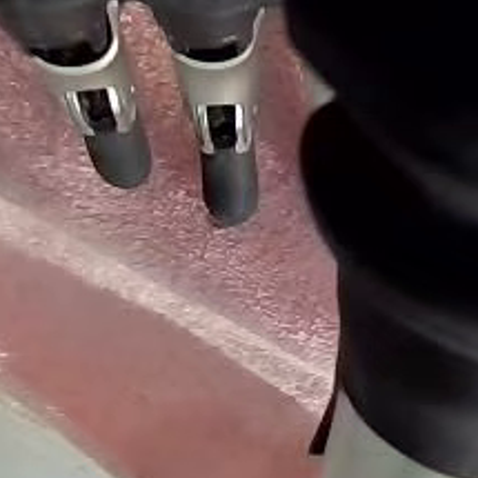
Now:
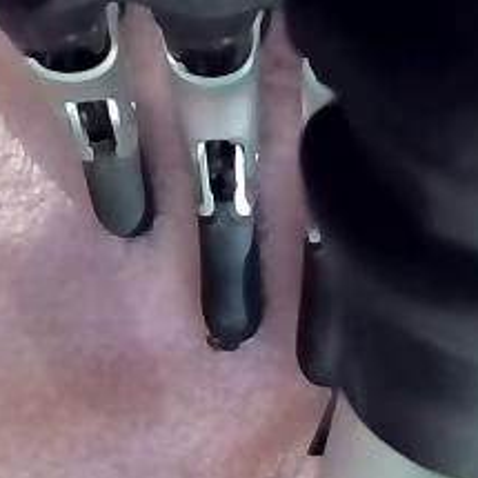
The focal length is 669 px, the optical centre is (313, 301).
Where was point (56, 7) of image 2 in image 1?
on the gripper
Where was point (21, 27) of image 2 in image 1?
on the gripper
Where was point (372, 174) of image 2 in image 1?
on the gripper
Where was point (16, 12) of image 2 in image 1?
on the gripper
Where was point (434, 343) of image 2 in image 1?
on the gripper
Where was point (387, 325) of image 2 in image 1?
on the gripper
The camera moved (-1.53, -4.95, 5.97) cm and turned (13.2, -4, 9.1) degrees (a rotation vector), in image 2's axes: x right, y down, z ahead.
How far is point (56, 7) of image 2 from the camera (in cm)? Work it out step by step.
In image 1: it moves with the camera, so can't triangulate
Estimated depth ≈ 9.2 cm
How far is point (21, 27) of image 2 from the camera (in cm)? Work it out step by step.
In image 1: it moves with the camera, so can't triangulate
Estimated depth ≈ 9.6 cm
